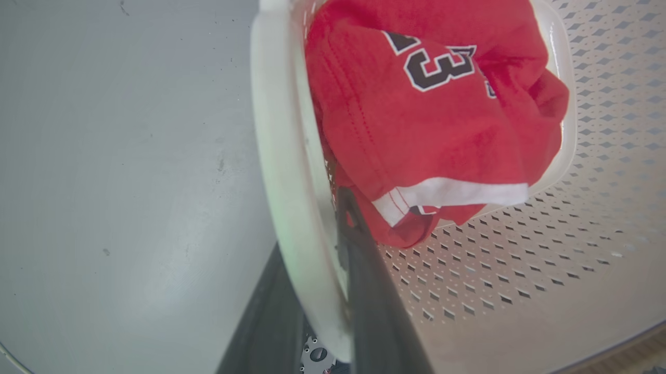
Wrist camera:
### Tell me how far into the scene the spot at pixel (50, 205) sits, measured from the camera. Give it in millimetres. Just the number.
210

